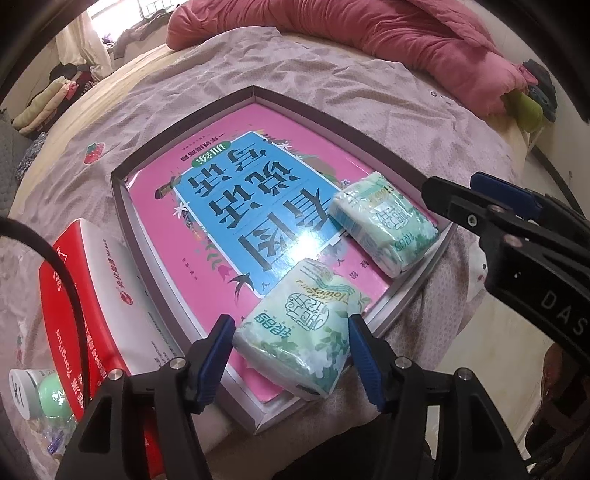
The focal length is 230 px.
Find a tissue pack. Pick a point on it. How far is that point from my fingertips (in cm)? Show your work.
Where the fingertips would meet: at (291, 316), depth ≈ 13.1 cm
Tissue pack: at (301, 328), depth ≈ 10.6 cm
Ahead = object depth - fingertip depth = 10.6 - 13.1 = -2.5 cm
Right of the fingertips ≈ 0.4 cm
Down from the fingertips ≈ 0.0 cm
Total distance = √(ahead² + right² + down²) = √((-2.5)² + 0.4² + 0.0²) = 2.5 cm
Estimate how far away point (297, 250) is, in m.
0.175
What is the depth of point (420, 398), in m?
0.053
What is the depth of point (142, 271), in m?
0.149
